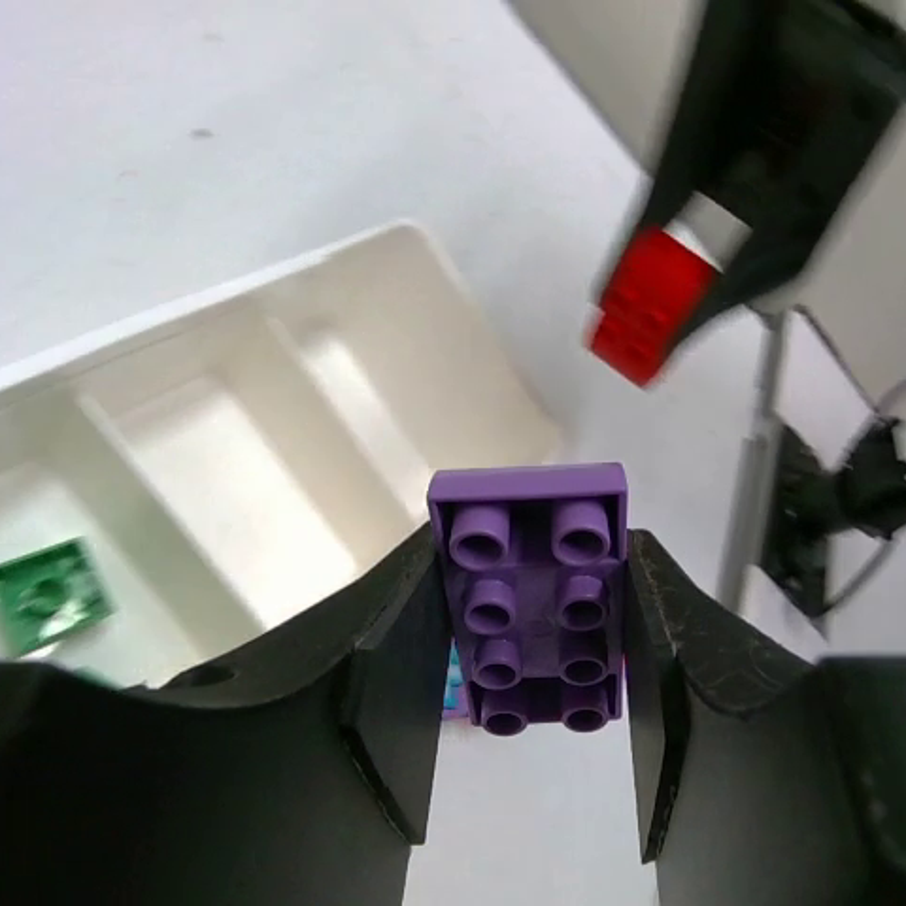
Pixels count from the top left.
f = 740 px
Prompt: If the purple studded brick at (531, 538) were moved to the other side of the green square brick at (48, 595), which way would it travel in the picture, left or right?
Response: left

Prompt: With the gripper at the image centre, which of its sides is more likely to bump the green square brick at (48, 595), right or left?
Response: left

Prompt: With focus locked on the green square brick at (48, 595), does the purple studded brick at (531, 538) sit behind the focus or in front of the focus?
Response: in front of the focus

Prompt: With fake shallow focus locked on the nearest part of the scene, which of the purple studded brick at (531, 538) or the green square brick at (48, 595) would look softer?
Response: the green square brick

